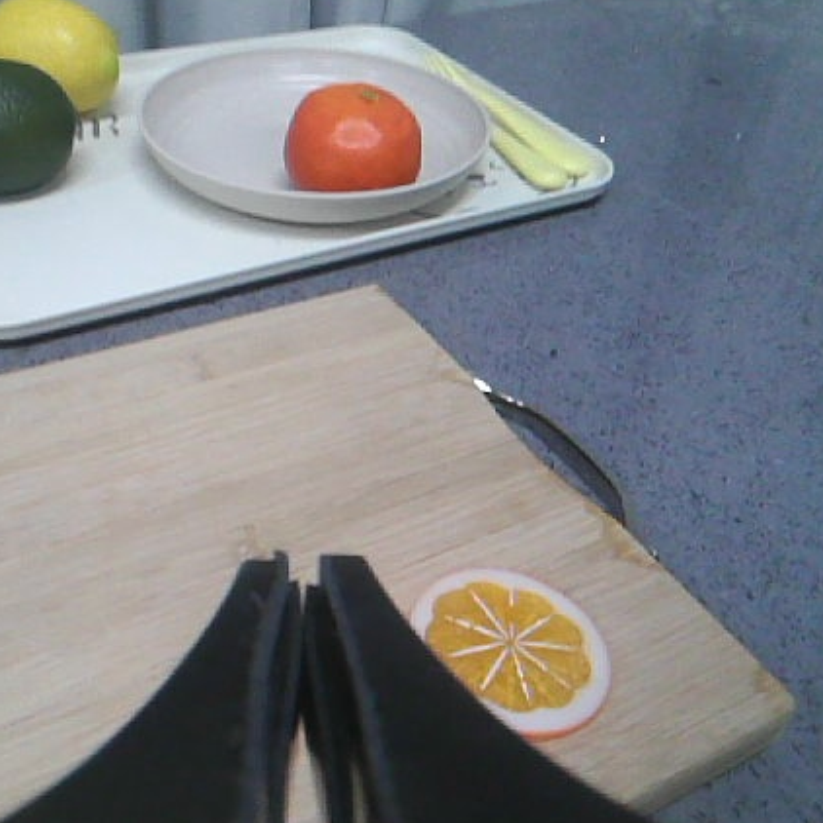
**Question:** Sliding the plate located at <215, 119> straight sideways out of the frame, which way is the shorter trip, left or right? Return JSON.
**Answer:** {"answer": "left"}

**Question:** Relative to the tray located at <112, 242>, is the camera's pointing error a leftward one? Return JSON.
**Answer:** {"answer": "no"}

